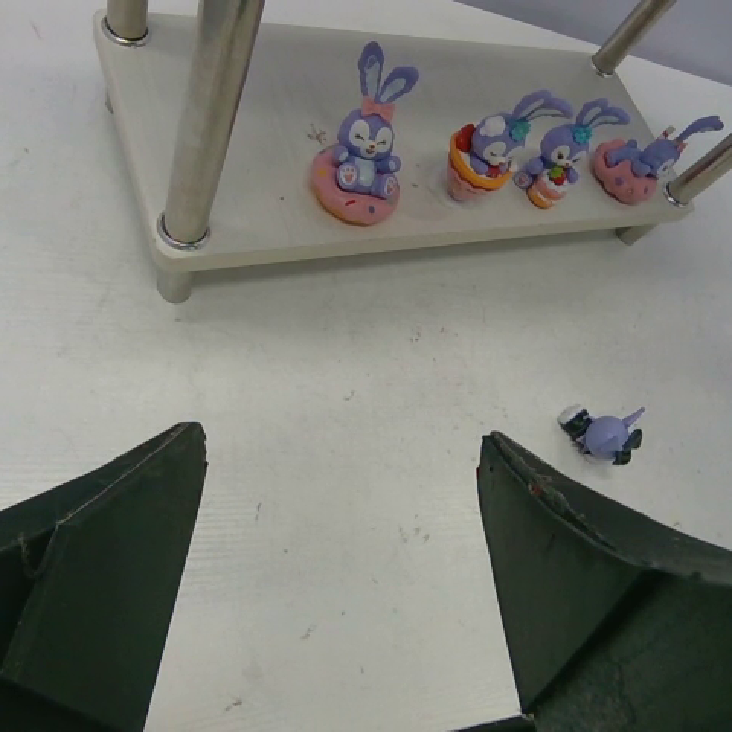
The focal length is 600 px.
The side of the gripper that the corner leg at (x=174, y=285) is on is the left.
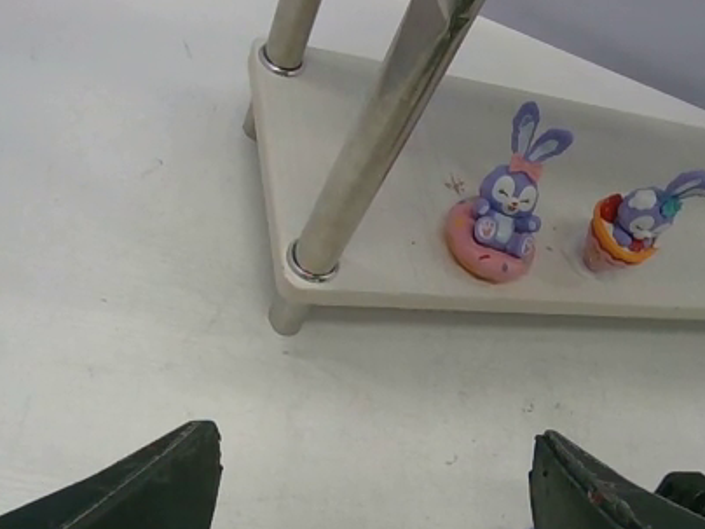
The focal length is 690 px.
The side of the gripper that the bunny at (x=650, y=208) is on is the right.
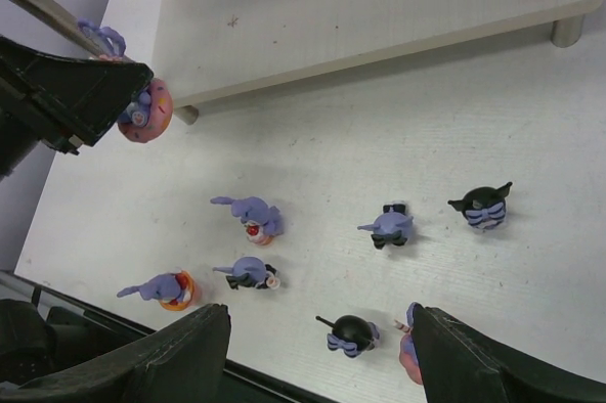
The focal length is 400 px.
The side of the gripper that the corner leg at (x=567, y=30) is on is the right.
